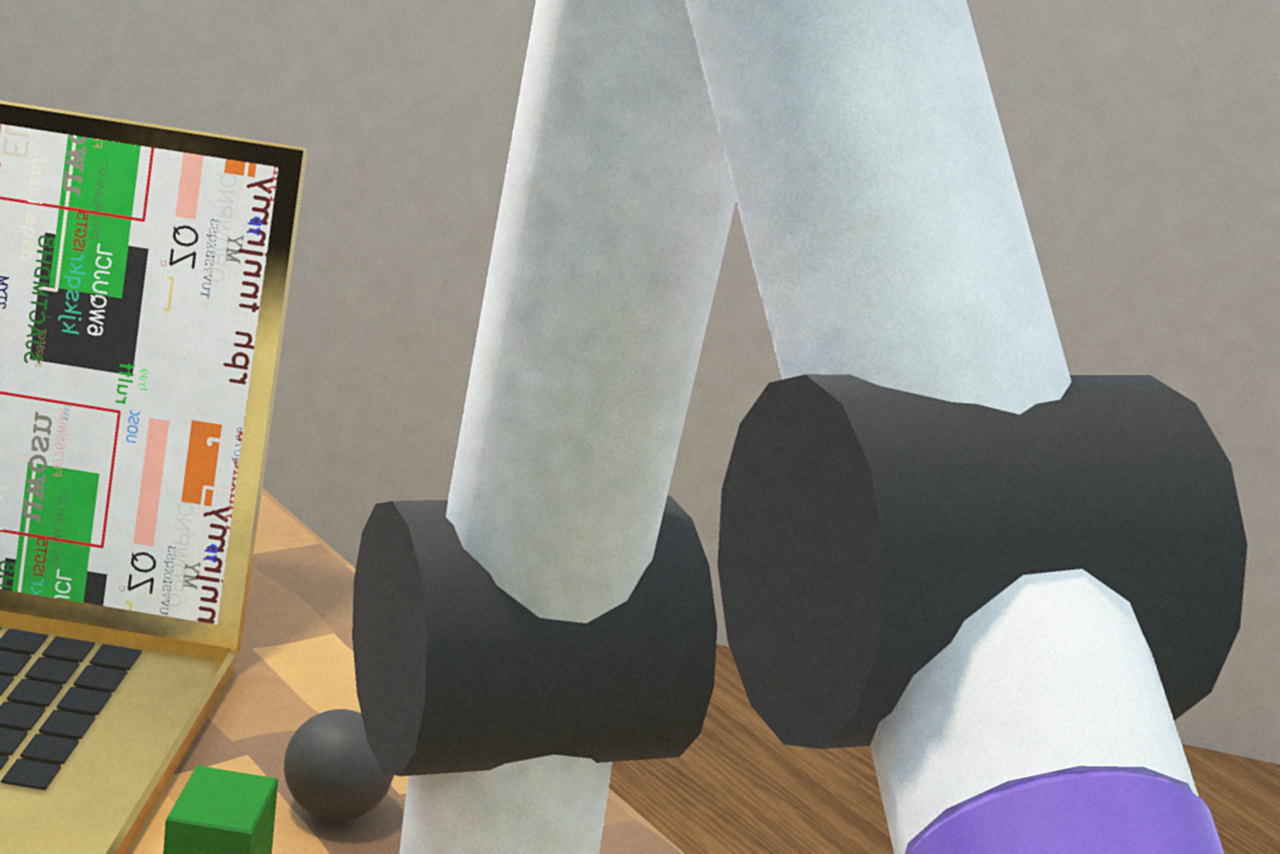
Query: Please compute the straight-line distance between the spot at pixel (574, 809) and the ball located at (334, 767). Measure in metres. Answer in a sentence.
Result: Going straight from the spot at pixel (574, 809) to the ball located at (334, 767) covers 0.162 m.
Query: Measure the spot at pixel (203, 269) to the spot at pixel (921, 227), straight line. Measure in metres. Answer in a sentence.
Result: The actual distance between the spot at pixel (203, 269) and the spot at pixel (921, 227) is close to 0.469 m.
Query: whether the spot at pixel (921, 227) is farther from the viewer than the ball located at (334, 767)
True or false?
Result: False.
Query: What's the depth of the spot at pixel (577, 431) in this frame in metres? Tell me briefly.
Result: The depth of the spot at pixel (577, 431) is 0.574 m.
